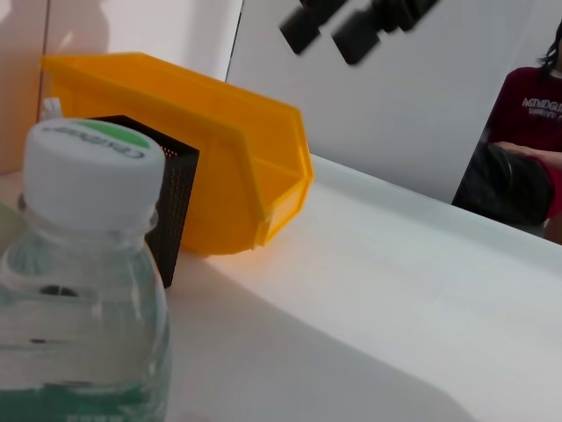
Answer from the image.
how far the spot at (x=495, y=124) from the spot at (x=231, y=140)
Answer in centimeters.
Answer:
209 cm
how far the spot at (x=206, y=393) from the spot at (x=407, y=298)
Answer in centimeters.
Answer:
24 cm
how far the spot at (x=500, y=244) from the spot at (x=172, y=217)
Answer in centimeters.
Answer:
48 cm
Need to know how much deeper the spot at (x=370, y=261) is than the spot at (x=231, y=140). Answer in centimeters.
Answer:
14 cm
So how far away from us is the spot at (x=500, y=244) in this picture (centimeters)?
Answer:
68 cm
How far does the spot at (x=172, y=217) lie from the point of view of this shot (centimeters)?
Answer:
36 cm
In this picture, how far from the camera is the spot at (x=495, y=124) (centimeters)?
Answer:
224 cm
